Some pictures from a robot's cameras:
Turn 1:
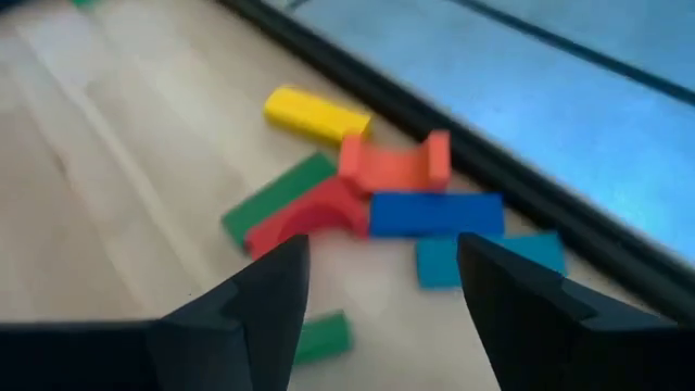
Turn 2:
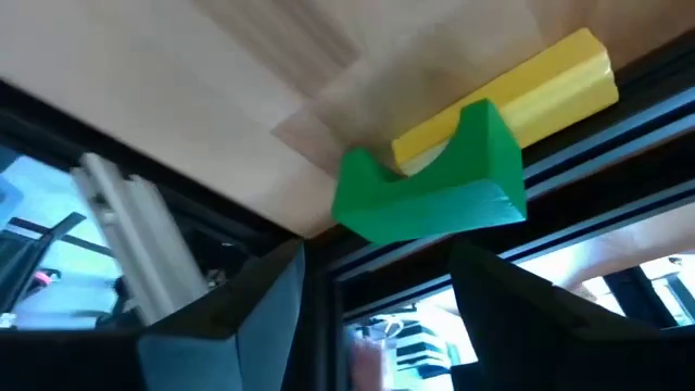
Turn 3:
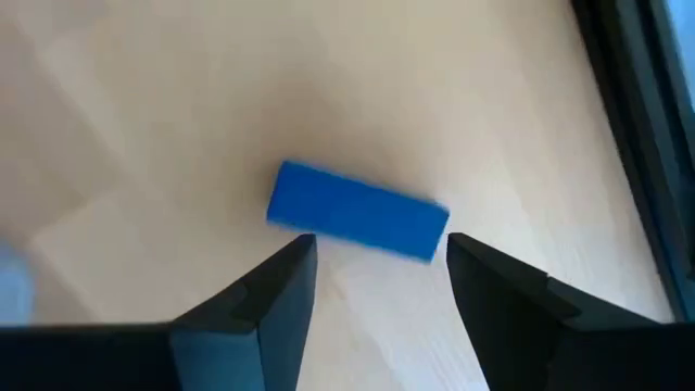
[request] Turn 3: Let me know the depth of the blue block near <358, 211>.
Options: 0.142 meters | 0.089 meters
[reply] 0.142 meters
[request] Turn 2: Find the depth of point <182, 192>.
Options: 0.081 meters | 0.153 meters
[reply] 0.153 meters
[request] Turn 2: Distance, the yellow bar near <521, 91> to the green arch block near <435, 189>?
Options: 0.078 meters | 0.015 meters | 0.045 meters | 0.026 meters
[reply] 0.045 meters
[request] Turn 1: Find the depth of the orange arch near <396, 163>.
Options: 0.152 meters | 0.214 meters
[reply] 0.214 meters
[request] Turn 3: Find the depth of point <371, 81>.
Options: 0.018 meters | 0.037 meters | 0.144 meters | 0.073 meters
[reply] 0.144 meters
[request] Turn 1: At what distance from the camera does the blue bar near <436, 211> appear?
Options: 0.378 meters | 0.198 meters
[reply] 0.198 meters
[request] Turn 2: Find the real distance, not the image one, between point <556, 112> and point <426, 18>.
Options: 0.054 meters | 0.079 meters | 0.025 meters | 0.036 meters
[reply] 0.054 meters
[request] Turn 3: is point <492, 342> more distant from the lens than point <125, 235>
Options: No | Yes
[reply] No
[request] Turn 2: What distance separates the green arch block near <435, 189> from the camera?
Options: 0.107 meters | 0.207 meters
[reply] 0.107 meters
